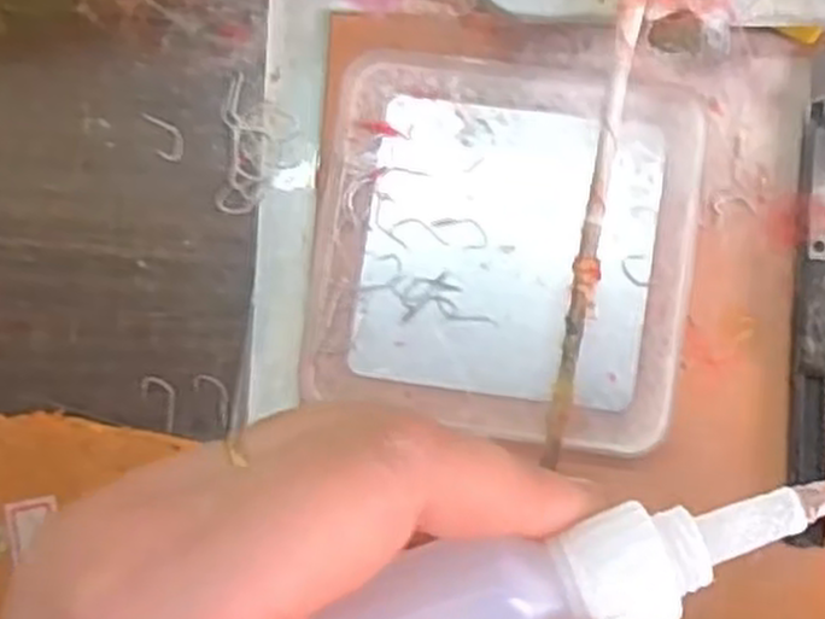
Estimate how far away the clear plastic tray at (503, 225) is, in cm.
27.7
